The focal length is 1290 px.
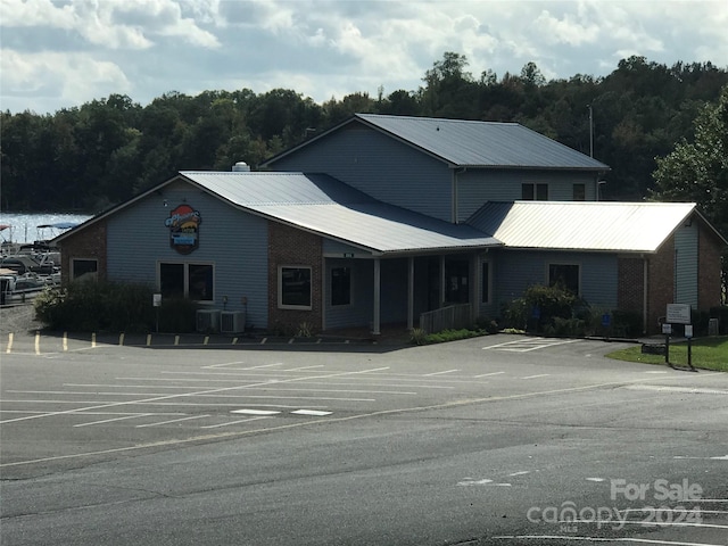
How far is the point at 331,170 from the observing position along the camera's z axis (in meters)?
52.8

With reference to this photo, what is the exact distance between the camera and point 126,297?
44.9m

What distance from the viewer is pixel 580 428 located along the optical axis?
2311cm

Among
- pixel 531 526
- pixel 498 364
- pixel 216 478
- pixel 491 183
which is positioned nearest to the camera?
pixel 531 526

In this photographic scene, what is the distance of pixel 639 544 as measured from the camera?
13852 mm

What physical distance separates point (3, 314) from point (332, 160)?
14353mm

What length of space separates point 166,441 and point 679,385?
13.4 m

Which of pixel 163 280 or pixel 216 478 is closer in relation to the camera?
pixel 216 478

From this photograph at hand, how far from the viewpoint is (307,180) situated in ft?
168

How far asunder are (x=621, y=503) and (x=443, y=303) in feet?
101

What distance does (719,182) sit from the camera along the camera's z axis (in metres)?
56.1

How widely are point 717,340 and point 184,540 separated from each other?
31.5m

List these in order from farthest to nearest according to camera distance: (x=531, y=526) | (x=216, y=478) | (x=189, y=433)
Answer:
(x=189, y=433) > (x=216, y=478) > (x=531, y=526)

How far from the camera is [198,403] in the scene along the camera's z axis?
28047 mm

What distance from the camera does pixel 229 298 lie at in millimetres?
44969

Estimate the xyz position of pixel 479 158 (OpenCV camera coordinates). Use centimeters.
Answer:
(460, -455, 5131)

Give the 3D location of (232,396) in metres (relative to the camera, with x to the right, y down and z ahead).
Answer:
(-2.97, 2.79, 29.09)

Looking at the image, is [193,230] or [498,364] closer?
[498,364]

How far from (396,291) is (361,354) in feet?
32.6

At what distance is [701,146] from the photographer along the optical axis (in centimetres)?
5822

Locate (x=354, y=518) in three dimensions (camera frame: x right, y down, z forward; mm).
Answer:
(-117, 2954, 15531)

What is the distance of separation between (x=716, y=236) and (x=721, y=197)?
7.94 meters

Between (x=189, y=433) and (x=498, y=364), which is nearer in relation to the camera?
(x=189, y=433)
